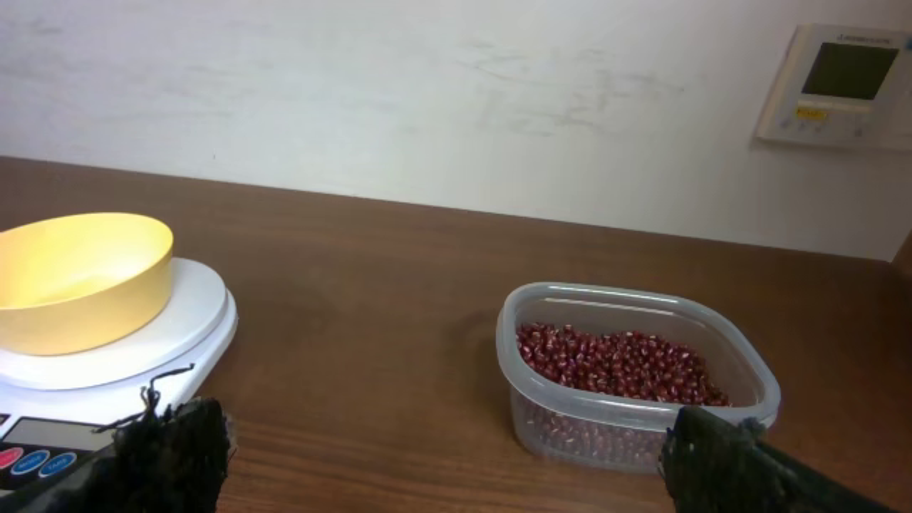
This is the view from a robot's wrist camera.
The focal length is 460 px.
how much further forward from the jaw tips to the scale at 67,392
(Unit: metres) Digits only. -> 0.142
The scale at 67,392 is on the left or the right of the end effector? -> left
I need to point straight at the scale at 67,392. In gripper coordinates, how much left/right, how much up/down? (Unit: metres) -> left 0.231 and down 0.118
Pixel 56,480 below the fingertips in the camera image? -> yes
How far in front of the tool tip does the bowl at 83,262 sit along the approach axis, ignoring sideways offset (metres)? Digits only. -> 0.236
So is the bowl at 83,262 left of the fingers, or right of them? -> left
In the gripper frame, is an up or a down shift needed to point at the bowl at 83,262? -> down
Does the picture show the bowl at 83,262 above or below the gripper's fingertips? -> above
